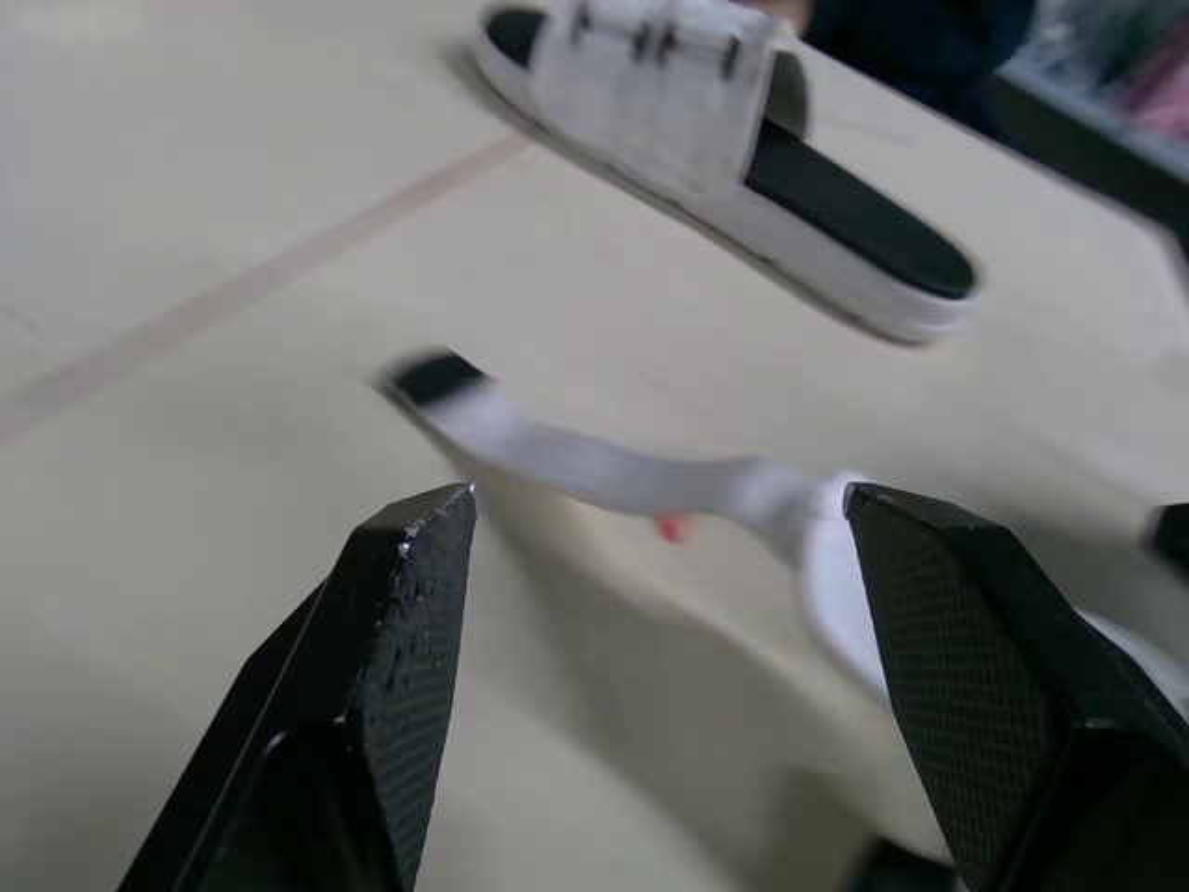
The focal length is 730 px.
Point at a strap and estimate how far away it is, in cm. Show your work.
Pixel: (654, 84)
Edge pixels: (534, 47), (763, 116)
Size in the image = √((763 - 534)² + (116 - 47)²) = 239 px
Real size ≈ 9.9 cm
Depth = focal length · real size / size in the image = 730 · 9.9 / 239 = 30.2 cm
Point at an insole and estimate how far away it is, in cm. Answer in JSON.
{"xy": [790, 175], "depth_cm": 30.6}
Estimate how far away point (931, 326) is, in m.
0.293
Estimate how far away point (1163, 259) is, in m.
0.545
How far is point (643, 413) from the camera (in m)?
0.209
